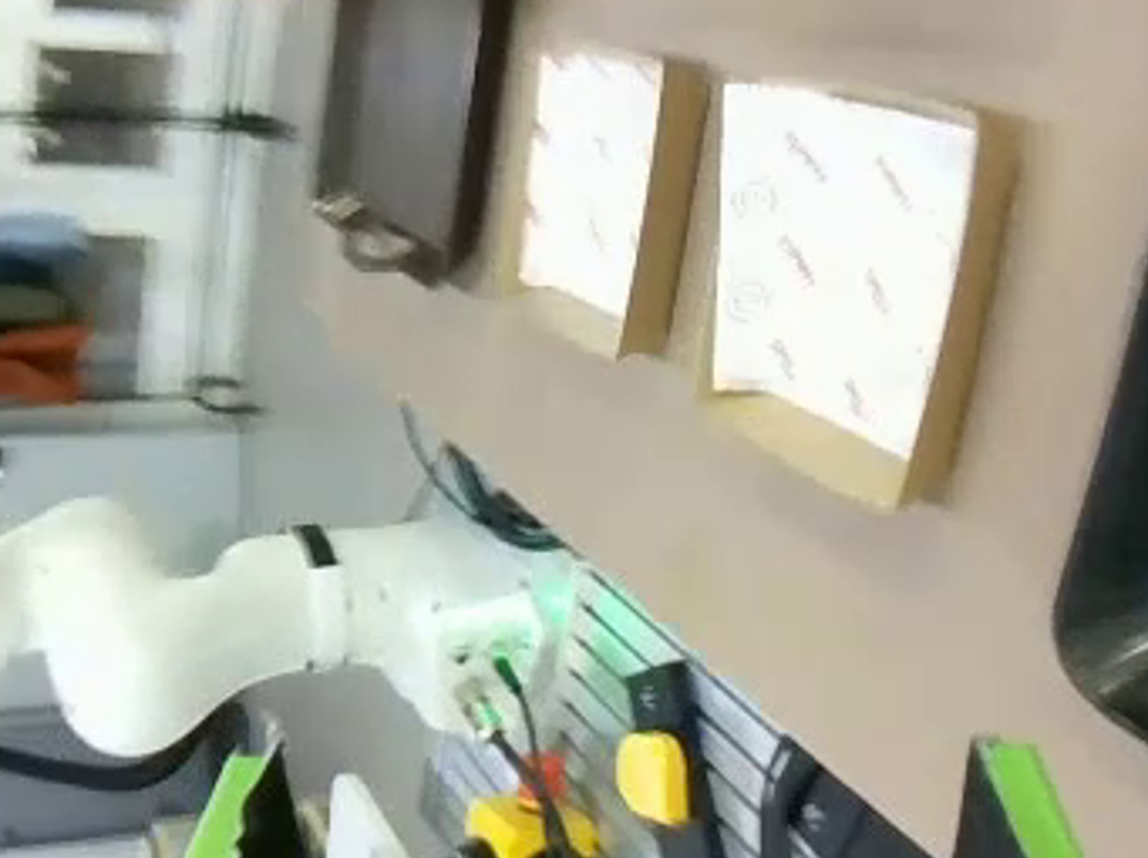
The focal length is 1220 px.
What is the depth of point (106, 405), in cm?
410.1
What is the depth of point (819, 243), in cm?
47.7
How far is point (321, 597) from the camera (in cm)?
91.8
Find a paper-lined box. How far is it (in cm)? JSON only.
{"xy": [617, 119], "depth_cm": 58.8}
